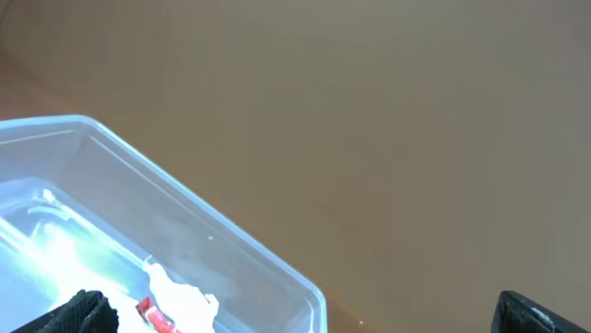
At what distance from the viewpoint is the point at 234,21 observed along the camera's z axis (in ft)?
1.923

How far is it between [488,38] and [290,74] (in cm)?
28.7

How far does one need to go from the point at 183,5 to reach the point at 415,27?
13.40 inches

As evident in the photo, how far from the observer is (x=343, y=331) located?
0.594 m

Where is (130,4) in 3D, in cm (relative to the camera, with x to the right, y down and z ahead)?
(-24.6, -24.3, 59.7)

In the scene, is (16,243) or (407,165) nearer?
(16,243)

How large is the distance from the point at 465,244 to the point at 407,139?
19.9 centimetres

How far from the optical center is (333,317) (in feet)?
1.996

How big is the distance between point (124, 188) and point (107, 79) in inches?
11.38

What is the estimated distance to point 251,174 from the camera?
2.092ft

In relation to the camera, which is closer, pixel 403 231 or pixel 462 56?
pixel 462 56

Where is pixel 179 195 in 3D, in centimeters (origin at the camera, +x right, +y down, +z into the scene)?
(-12.0, 3.0, 41.2)

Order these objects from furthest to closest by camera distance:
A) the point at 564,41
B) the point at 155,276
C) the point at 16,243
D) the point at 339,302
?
1. the point at 339,302
2. the point at 564,41
3. the point at 155,276
4. the point at 16,243

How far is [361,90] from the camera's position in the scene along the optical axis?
0.590 m

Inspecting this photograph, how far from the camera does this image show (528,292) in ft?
2.081

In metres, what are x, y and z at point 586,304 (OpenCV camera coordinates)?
(0.480, 0.227, 0.629)

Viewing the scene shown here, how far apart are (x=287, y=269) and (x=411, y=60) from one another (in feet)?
1.161

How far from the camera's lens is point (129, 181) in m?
0.414

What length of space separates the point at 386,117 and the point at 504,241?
10.91 inches

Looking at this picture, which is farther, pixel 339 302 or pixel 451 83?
pixel 339 302

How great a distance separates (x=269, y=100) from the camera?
0.607 meters

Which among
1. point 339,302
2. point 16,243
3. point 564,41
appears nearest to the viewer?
point 16,243

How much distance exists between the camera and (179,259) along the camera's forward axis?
436 mm
